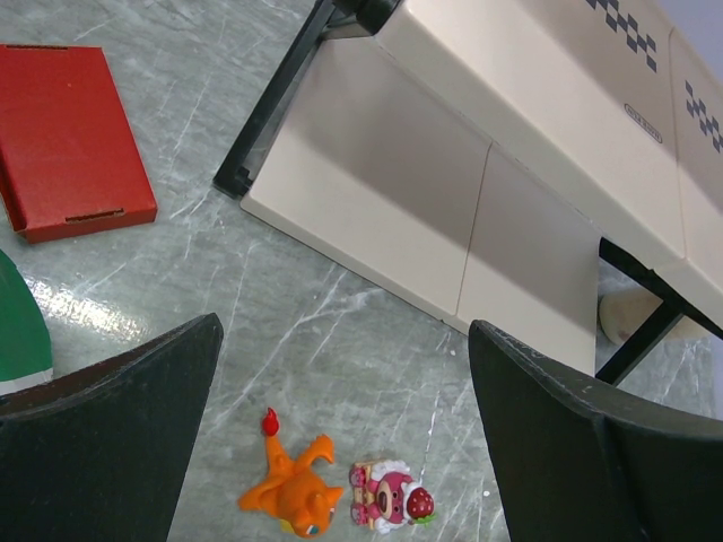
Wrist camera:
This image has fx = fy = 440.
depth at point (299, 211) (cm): 37.5
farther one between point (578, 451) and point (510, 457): point (510, 457)
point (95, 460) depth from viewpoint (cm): 8.1
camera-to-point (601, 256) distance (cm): 63.2
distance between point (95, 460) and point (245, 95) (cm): 38.3
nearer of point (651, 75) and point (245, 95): point (651, 75)
